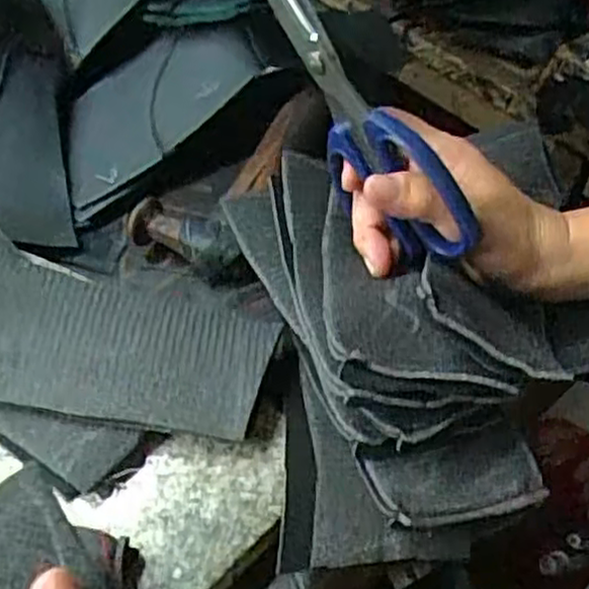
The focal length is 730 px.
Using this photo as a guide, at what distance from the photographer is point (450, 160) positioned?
1.174ft

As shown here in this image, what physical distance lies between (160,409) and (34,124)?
0.231 meters

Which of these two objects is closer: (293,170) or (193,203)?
(293,170)

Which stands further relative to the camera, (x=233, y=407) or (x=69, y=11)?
(x=69, y=11)

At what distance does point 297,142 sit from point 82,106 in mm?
140

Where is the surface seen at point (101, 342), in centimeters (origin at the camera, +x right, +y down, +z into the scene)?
(-9.2, 2.4, 37.0)

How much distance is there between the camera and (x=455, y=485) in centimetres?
32.7

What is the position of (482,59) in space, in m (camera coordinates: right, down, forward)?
(0.275, -0.342, 1.069)

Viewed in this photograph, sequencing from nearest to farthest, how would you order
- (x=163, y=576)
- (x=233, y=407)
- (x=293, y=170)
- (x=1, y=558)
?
(x=1, y=558)
(x=163, y=576)
(x=233, y=407)
(x=293, y=170)

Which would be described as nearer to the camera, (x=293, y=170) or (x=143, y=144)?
(x=293, y=170)

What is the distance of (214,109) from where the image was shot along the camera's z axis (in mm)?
493

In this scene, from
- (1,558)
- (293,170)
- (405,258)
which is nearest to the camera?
(1,558)

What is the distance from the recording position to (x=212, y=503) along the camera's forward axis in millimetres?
330

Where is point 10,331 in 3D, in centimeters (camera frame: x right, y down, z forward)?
(-13.5, 1.9, 37.2)

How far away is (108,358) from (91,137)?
188mm

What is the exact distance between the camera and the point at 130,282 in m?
0.448

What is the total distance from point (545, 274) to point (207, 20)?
0.274m

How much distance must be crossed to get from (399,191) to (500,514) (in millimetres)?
155

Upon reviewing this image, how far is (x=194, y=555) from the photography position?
1.033ft

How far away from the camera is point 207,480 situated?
0.338m

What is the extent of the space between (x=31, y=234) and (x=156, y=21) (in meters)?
0.160

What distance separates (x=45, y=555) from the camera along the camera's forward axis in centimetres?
26.5

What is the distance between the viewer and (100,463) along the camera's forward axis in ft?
1.115
